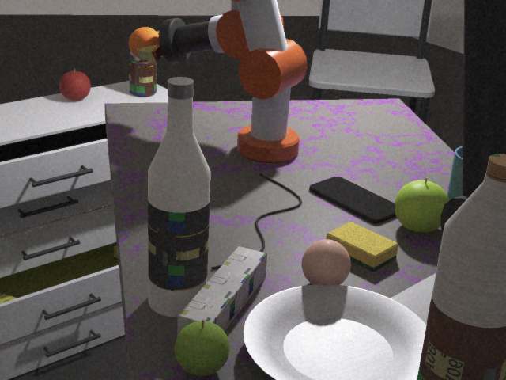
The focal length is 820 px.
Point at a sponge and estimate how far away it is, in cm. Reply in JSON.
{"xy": [364, 245], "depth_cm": 117.6}
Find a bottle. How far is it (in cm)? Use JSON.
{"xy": [178, 208], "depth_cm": 97.0}
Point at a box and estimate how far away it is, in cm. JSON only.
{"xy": [226, 290], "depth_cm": 102.9}
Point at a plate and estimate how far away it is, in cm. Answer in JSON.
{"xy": [334, 335], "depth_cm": 101.3}
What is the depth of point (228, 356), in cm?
93.1
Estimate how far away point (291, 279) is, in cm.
113.2
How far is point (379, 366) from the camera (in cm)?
96.2
